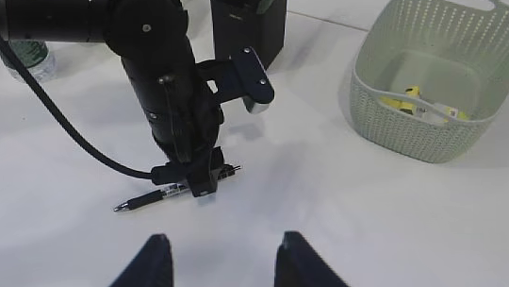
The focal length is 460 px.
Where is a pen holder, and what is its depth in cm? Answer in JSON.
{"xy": [238, 27], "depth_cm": 57.7}
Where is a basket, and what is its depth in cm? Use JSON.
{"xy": [448, 48], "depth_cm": 60.8}
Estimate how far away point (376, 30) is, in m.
0.55
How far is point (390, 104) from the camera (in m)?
0.50
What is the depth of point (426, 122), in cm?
45.8
